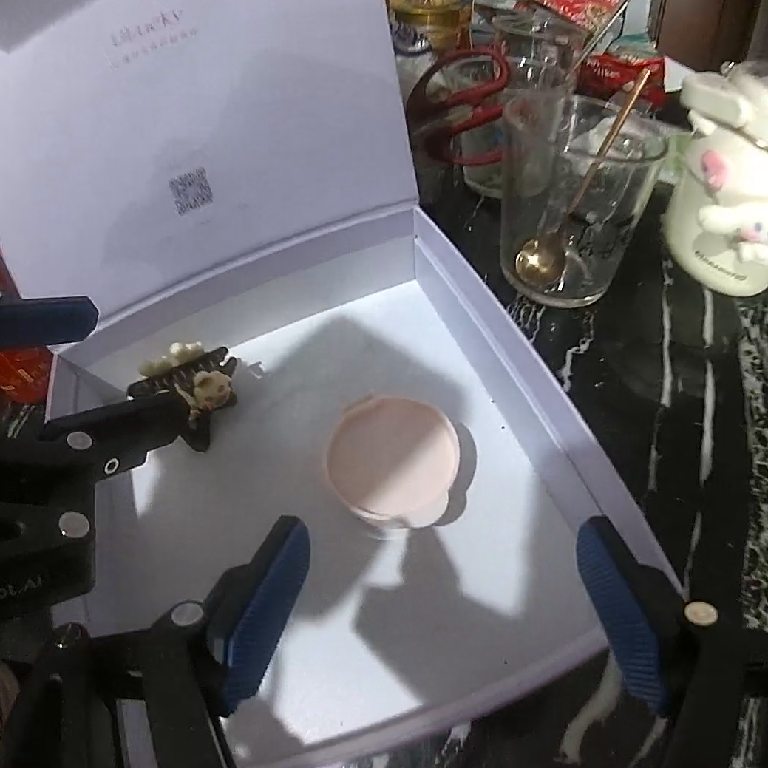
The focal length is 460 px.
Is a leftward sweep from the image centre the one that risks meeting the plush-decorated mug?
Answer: No.
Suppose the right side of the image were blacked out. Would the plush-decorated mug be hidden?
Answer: Yes.
